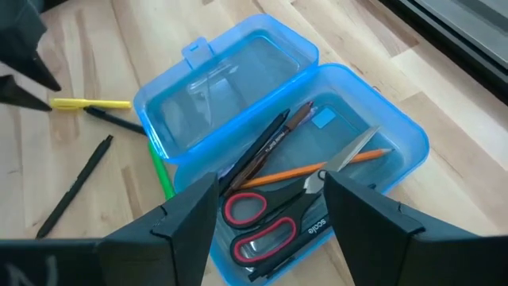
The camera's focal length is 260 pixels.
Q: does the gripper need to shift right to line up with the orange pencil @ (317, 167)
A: yes
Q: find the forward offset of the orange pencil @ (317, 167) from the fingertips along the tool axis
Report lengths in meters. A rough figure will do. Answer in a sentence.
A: To be level with the orange pencil @ (317, 167), the gripper must still advance 0.14 m.
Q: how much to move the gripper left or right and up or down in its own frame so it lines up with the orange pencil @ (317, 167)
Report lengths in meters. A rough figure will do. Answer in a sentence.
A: To center the orange pencil @ (317, 167) on the tool axis, the gripper moves 0.05 m right and 0.06 m down.
